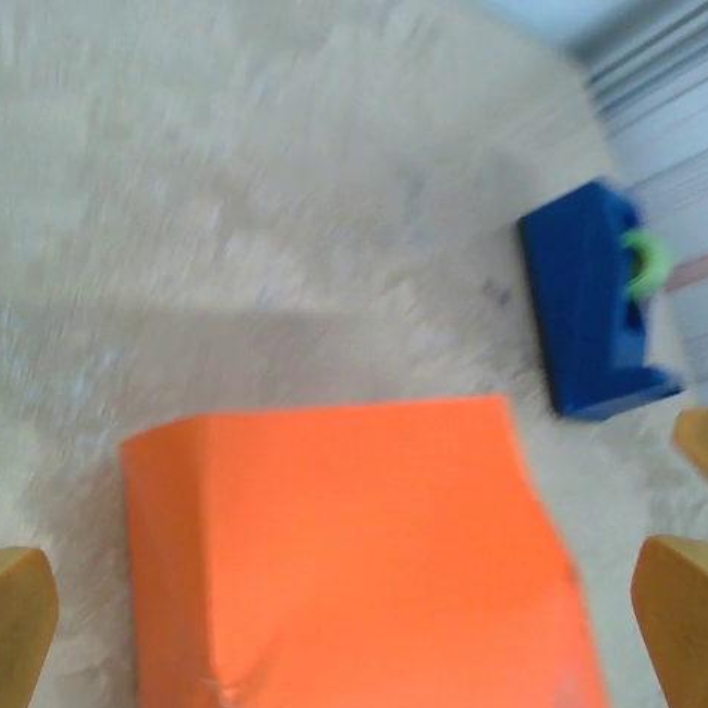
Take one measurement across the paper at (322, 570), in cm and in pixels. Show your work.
True size ≈ 14.5 cm
Edge pixels: (133, 582), (568, 555)
Size in the image = sqrt((568 - 133)^2 + (582 - 555)^2) = 436 px
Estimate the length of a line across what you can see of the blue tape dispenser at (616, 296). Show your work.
True size ≈ 8.1 cm
Edge pixels: (536, 312), (662, 288)
Size in the image = sqrt((662 - 536)^2 + (312 - 288)^2) = 128 px
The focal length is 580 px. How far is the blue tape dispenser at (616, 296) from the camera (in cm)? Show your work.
Distance from the camera = focal length * true size / size in the image = 580 * 8.1 / 128 = 36.7 cm
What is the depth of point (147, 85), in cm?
25.0
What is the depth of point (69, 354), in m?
0.196
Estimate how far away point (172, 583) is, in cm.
14.6
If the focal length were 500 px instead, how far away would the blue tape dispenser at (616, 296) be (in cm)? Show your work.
Distance from the camera = focal length * true size / size in the image = 500 * 8.1 / 128 = 31.6 cm
